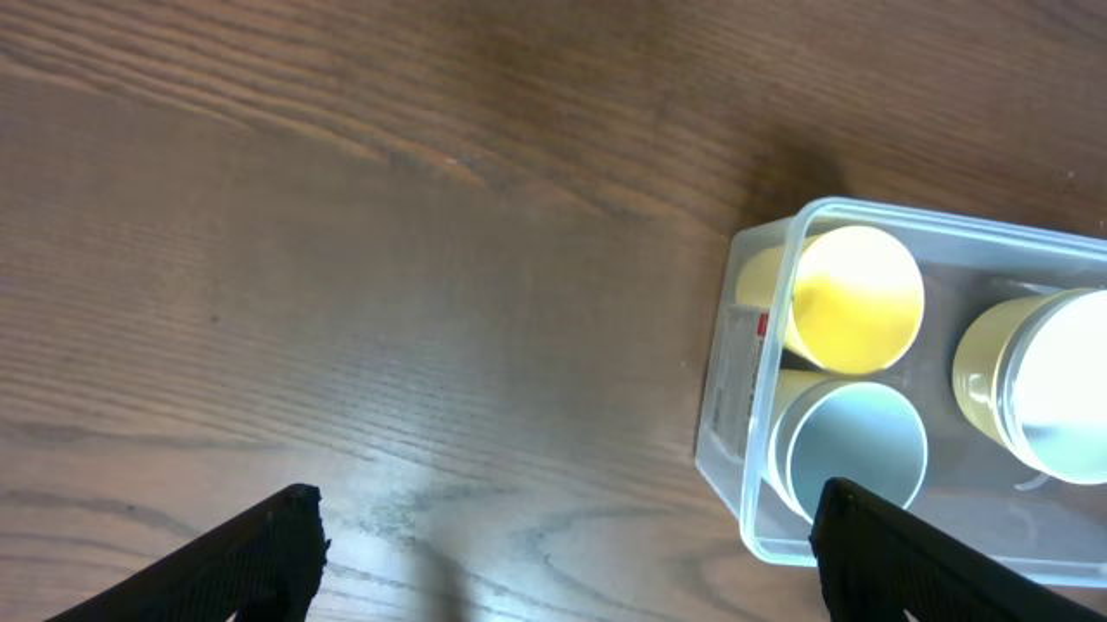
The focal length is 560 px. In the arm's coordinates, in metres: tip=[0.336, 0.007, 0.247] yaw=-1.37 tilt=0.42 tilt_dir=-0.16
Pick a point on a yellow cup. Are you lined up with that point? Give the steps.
Yellow cup: pixel (858, 299)
Going straight down, the gripper lands at: (490, 337)
Error right in the picture ≈ 0.200 m
Error up in the picture ≈ 0.027 m
Picture right, in the arm's axes = (cos(yaw), sin(yaw)) = (cos(-1.37), sin(-1.37)) = (0.199, -0.980)
Picture up, in the arm's axes = (-sin(yaw), cos(yaw)) = (0.980, 0.199)
Move = error right * picture right + error up * picture up = 0.200 * (0.199, -0.980) + 0.027 * (0.980, 0.199) = (0.066, -0.191) m
Target = tip + move = (0.336, 0.007) + (0.066, -0.191) = (0.402, -0.184) m
Distance to move = sqrt(0.066^2 + (-0.191)^2) = 0.202 m
Lined up (within 0.02 m)? 0.202 >= 0.02, so no
